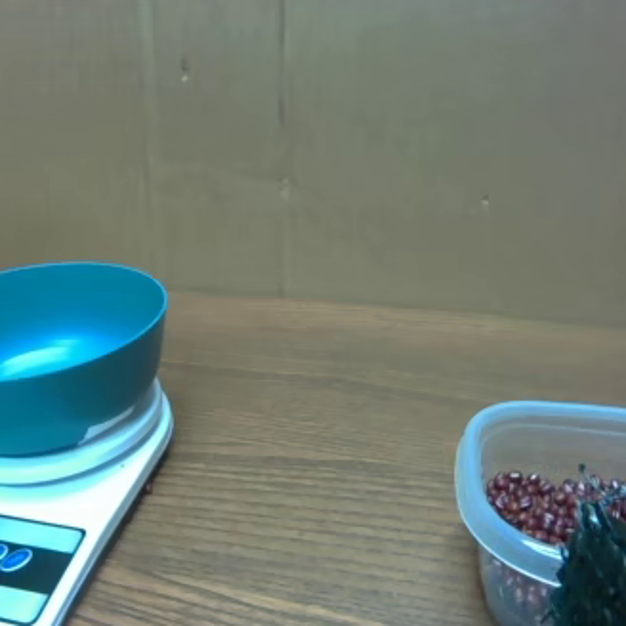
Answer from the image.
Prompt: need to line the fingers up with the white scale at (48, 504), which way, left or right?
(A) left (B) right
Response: (A) left

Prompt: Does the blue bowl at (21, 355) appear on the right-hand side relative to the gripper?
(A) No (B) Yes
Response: (A) No

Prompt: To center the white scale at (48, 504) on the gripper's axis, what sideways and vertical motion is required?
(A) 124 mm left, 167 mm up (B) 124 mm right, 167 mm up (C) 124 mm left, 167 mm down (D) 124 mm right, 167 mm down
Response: (C) 124 mm left, 167 mm down

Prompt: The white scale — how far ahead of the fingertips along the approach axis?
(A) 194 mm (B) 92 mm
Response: (A) 194 mm

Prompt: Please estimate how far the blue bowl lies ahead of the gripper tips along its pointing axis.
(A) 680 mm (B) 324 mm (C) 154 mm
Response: (B) 324 mm

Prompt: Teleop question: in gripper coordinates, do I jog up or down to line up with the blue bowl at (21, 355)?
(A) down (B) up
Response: (A) down

